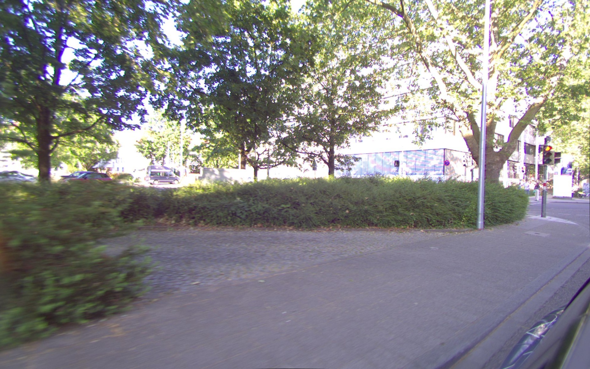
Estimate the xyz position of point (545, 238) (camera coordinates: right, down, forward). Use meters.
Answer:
(6.94, 1.49, 8.30)

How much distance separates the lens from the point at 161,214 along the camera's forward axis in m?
9.29

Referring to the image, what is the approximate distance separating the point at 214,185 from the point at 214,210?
176cm

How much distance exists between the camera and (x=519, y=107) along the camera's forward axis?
13618 mm

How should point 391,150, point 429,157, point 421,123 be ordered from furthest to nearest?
point 391,150 > point 429,157 > point 421,123

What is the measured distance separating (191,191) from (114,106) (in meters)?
4.75

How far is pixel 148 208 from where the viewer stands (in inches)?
341

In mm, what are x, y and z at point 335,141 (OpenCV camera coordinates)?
(3075, -2679, 21361)

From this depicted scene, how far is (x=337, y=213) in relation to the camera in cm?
881

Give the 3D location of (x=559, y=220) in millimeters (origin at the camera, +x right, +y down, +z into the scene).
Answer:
(10625, 1496, 12092)

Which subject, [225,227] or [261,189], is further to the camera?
[261,189]

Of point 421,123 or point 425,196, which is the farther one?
point 421,123

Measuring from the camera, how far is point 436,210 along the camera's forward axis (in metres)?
9.12

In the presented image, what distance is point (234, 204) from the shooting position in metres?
8.56

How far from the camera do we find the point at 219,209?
853 centimetres

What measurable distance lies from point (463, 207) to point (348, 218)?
3.74 m

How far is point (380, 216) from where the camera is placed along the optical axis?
8.89 metres

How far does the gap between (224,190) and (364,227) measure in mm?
4521

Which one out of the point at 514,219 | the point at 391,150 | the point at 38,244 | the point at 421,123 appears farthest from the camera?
the point at 391,150

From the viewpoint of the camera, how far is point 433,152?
123 feet

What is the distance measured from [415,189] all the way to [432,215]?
3.28 feet

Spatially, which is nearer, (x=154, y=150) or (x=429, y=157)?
(x=429, y=157)

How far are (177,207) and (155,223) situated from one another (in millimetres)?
722
